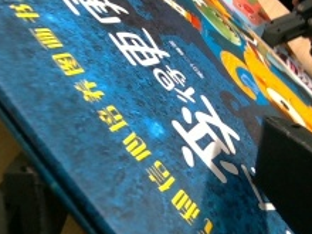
* **pixel (287, 39) depth value (cm):** 31
* **farther from lens, pixel (68, 224) or pixel (56, 117):** pixel (68, 224)
* **pixel (60, 152) observed depth (cm):** 6
* **distance from camera to pixel (37, 150) (cm):** 6
* **farther item, pixel (180, 220) vs pixel (302, 0):** pixel (302, 0)
* **measured distance pixel (180, 220) to pixel (37, 150) (cm):** 4
